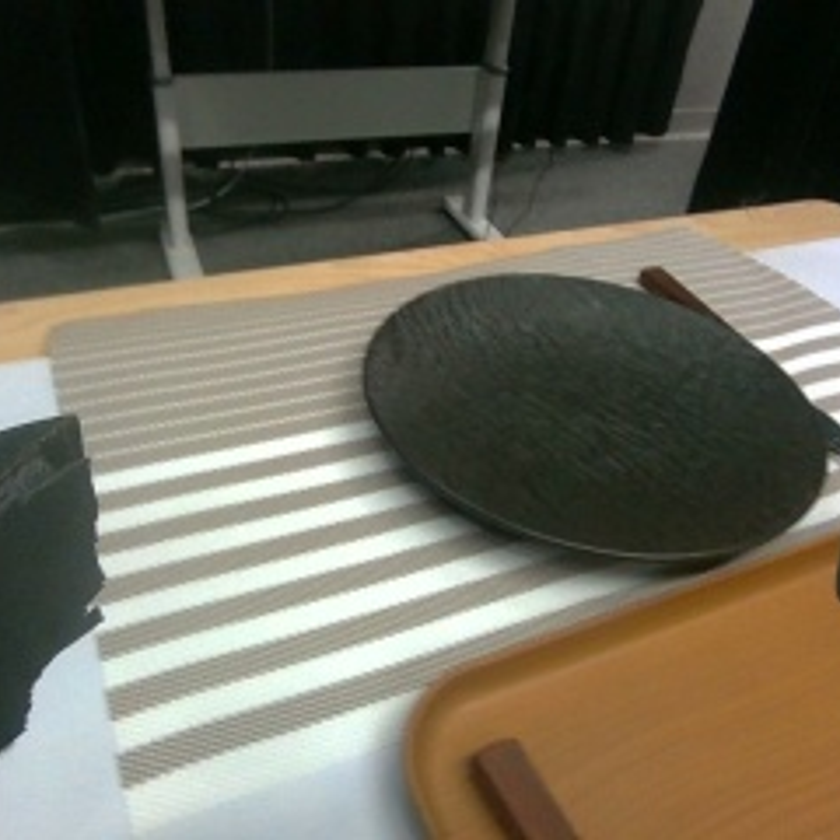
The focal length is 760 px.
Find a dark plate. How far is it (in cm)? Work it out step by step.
Pixel: (593, 411)
Edges: (364, 359), (823, 473)
Apparent size = sqrt((823 - 364)^2 + (473 - 359)^2) = 473 px
Real size: about 20.4 cm
Depth = focal length * real size / apparent size = 760 * 20.4 / 473 = 32.8 cm
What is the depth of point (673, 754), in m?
0.235
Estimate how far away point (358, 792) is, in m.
0.221
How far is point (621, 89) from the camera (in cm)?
251.1
